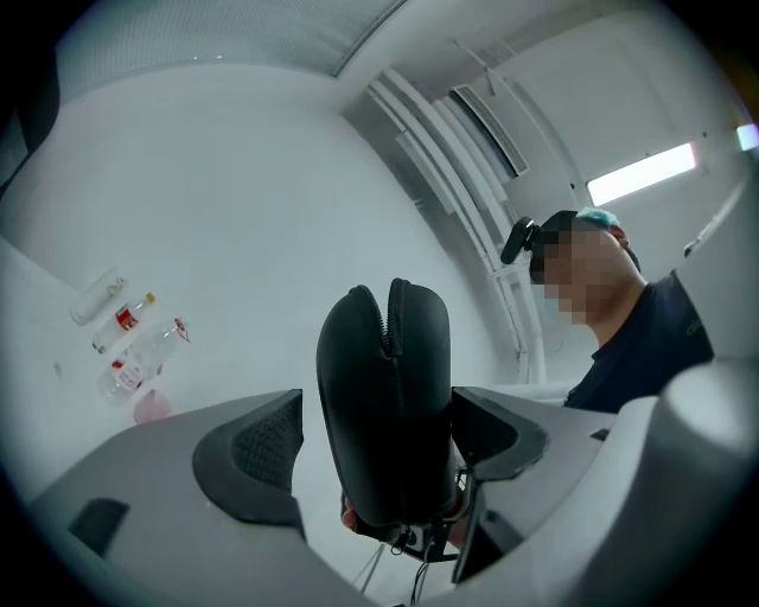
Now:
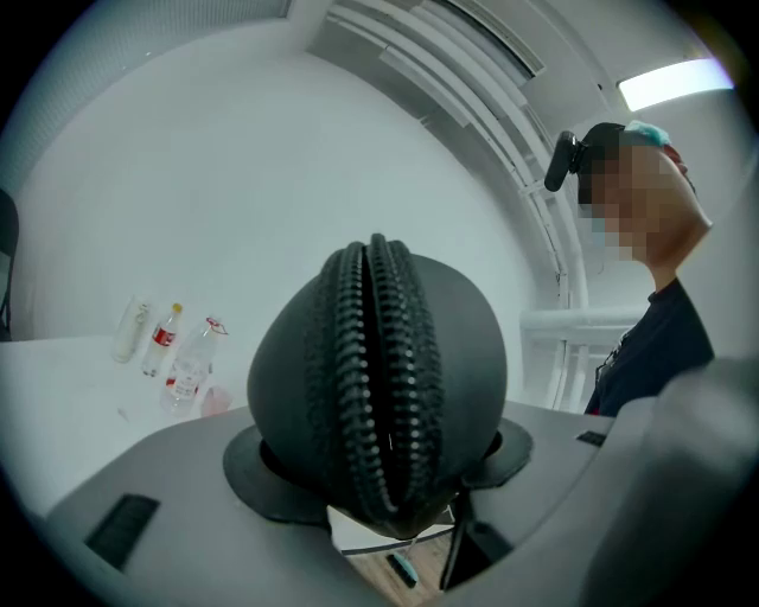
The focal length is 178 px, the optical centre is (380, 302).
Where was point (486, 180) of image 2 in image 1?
[461, 263]
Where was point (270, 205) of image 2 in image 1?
[269, 239]
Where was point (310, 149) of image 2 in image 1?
[317, 203]
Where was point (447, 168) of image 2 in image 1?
[428, 248]
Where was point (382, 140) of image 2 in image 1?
[379, 213]
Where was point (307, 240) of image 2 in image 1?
[292, 279]
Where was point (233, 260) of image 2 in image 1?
[219, 274]
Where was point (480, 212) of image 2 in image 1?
[451, 290]
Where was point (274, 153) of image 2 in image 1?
[287, 196]
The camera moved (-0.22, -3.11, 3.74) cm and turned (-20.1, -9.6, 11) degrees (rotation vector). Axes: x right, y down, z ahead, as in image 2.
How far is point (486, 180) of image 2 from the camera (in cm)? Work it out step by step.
In image 1: (461, 263)
Lens distortion: too large to triangulate
Depth ≈ 128.8 cm
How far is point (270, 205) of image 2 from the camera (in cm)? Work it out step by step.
In image 1: (269, 239)
Lens distortion: too large to triangulate
Depth ≈ 52.2 cm
